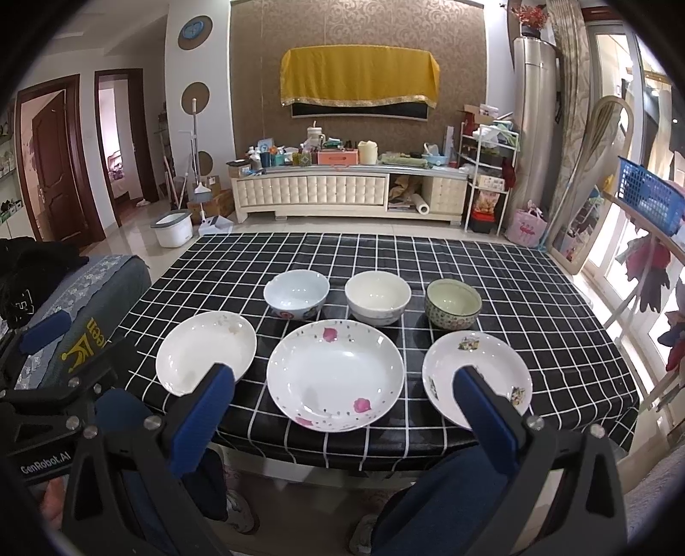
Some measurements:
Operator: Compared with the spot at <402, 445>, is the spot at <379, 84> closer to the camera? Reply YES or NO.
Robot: NO.
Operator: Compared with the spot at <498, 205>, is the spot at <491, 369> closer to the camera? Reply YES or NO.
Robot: YES.
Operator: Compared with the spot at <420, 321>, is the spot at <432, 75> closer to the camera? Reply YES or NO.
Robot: NO.
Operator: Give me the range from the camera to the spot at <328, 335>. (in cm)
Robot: 39.4 cm.
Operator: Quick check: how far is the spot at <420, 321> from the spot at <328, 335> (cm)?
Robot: 16.4 cm.
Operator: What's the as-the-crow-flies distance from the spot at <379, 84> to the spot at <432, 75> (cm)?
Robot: 40.3 cm.
